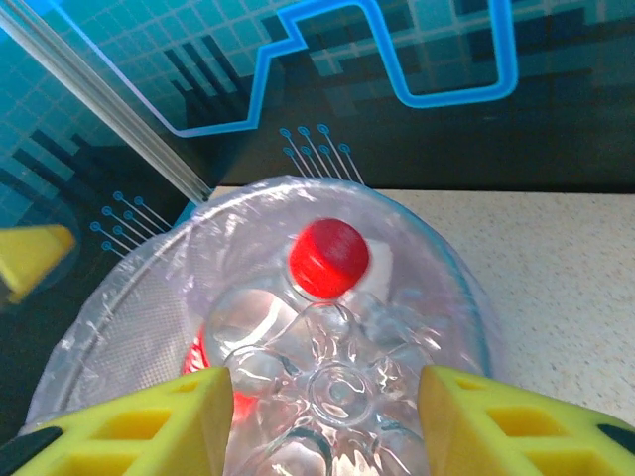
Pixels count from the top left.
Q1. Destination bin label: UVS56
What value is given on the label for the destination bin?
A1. The destination bin label reads UVS56.

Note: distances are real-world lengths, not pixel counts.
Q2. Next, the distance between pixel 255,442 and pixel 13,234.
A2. ~17.1 cm

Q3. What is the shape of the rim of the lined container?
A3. Round, like a circle.

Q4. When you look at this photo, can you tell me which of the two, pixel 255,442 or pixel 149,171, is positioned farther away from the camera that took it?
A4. Pixel 149,171

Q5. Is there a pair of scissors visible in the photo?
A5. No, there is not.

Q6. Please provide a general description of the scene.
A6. A mesh bin lined with a clear plastic bag stands on a pale speckled floor, beside dark walls decorated with blue graphics. Clear plastic bottles are visible at the bin, one of them with a red cap. Yellow gripper fingers appear at the lower edge of the view.

